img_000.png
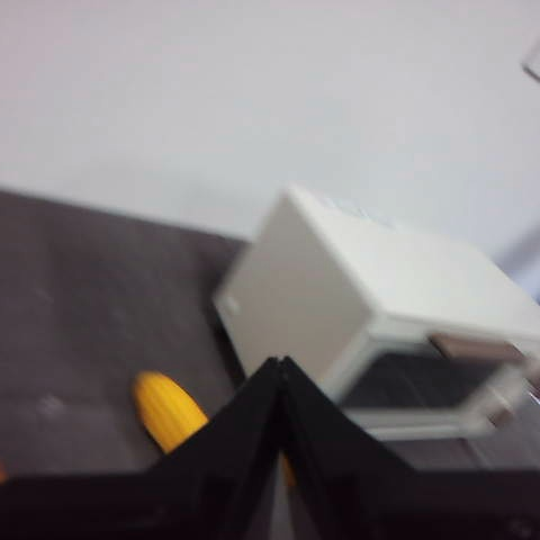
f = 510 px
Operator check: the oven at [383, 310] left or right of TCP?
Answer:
right
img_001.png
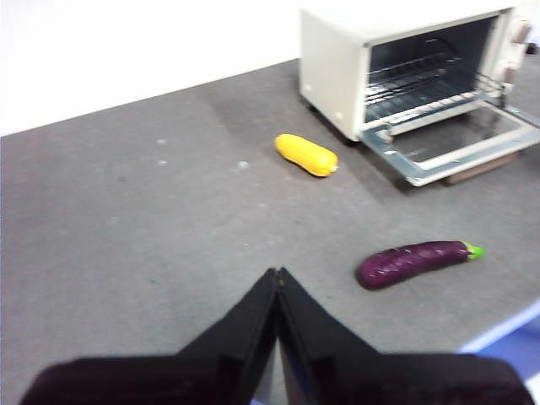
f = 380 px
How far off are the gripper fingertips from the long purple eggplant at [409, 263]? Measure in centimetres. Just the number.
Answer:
37.9
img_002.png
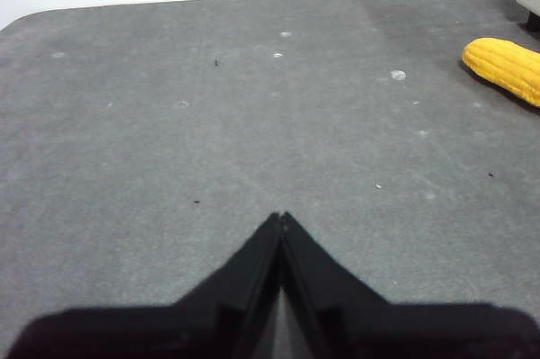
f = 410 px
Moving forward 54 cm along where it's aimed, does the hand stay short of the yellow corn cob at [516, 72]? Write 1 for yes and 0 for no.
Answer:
0
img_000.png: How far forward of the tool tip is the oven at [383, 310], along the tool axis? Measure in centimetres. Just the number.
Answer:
27.5
